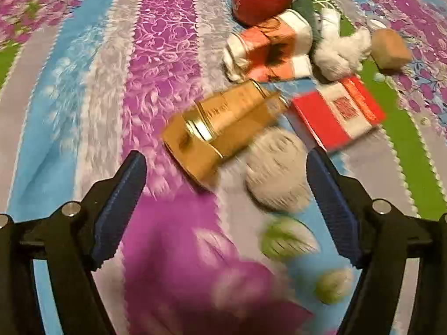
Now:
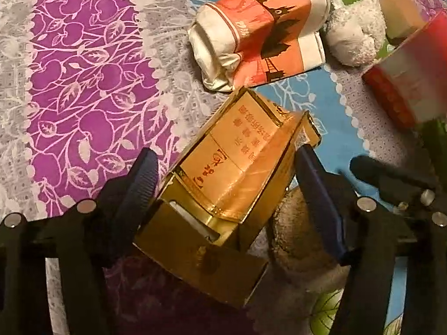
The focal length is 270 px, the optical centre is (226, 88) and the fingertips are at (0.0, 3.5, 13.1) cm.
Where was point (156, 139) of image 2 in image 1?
[194, 98]
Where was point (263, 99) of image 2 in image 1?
[258, 85]
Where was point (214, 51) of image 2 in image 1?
[233, 58]
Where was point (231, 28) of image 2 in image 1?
[243, 45]
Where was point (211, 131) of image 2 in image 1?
[223, 94]
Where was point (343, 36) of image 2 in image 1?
[322, 58]
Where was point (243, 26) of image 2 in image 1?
[250, 45]
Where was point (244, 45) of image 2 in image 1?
[252, 56]
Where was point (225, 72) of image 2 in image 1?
[240, 71]
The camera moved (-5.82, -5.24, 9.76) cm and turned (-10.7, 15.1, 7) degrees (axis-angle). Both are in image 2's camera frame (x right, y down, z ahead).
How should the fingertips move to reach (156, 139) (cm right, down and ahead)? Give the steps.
In image 1: (194, 98)
Lens distortion: small
Corrected for the turn = (194, 98) rotated by (10.7, -15.1, -7) degrees = (115, 55)
Parallax in y = 55 − 139 = -84 px
Pixels from centre = 55 − 88 = -33 px
Depth = (focal length × move down − pixels from centre × move ahead) / parallax = (270 × (-5.24) − (-33) × 9.76) / (-84) = (-1414.8 − (-322.08)) / (-84) = -1092.72 / (-84) = 13.0 cm
Right of the camera ≈ -3.5 cm
Down from the camera ≈ 2.6 cm
Offset = (right, down, depth) − fingertips = (-3.5, 2.6, 13.0) − (0.0, 3.5, 13.1) = (-3.5, -0.9, -0.1) cm
If I closed now, would that point be between the fingertips? maybe
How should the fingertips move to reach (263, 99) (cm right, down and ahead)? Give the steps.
In image 1: (258, 85)
Lens distortion: small
Corrected for the turn = (258, 85) rotated by (10.7, -15.1, -7) degrees = (183, 34)
Parallax in x = 183 − 263 = -80 px
Pixels from centre = 183 − 226 = -43 px
Depth = (focal length × move right − pixels from centre × move ahead) / parallax = (270 × (-5.82) − (-43) × 9.76) / (-80) = (-1571.4 − (-419.68)) / (-80) = -1151.72 / (-80) = 14.4 cm
Right of the camera = (x − centre x) × depth / focal length = (263 − 226) × 14.4 / 270 = 2.0 cm
Down from the camera = (y − centre y) × depth / focal length = (99 − 88) × 14.4 / 270 = 0.6 cm
Offset = (right, down, depth) − fingertips = (2.0, 0.6, 14.4) − (0.0, 3.5, 13.1) = (2.0, -2.9, 1.3) cm
If I closed now, would that point be between the fingertips? no
